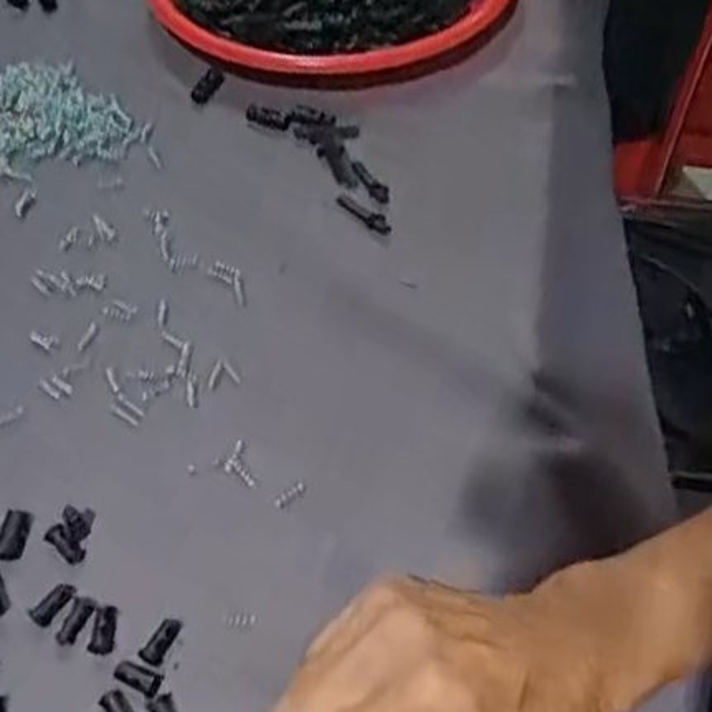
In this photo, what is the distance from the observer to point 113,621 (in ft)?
1.147

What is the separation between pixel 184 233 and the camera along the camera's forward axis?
46.5 centimetres

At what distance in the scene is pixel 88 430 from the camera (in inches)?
15.80

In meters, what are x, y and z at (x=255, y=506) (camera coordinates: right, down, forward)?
(-0.040, 0.060, 0.382)

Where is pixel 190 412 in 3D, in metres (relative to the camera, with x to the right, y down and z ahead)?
(-0.071, 0.024, 0.406)

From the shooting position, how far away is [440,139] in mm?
517

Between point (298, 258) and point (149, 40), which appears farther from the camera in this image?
point (149, 40)

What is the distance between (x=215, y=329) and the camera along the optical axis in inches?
16.91

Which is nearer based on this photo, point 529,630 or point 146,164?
point 529,630

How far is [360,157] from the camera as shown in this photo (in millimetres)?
497

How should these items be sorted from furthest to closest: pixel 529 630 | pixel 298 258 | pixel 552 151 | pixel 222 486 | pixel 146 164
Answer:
pixel 552 151 → pixel 146 164 → pixel 298 258 → pixel 222 486 → pixel 529 630

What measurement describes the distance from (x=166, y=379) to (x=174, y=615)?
0.107 meters

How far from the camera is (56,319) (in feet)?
1.429

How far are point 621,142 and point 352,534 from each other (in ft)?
1.752

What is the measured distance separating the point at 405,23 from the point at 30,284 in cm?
26.3

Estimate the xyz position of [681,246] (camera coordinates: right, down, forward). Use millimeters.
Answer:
(218, -73, 641)

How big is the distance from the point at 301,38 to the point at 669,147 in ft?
1.243

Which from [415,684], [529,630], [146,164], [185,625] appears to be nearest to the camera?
[415,684]

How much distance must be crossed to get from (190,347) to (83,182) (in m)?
0.126

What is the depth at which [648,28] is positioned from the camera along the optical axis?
0.723m

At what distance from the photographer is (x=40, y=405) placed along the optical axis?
40.8 cm

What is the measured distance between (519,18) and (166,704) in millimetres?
399
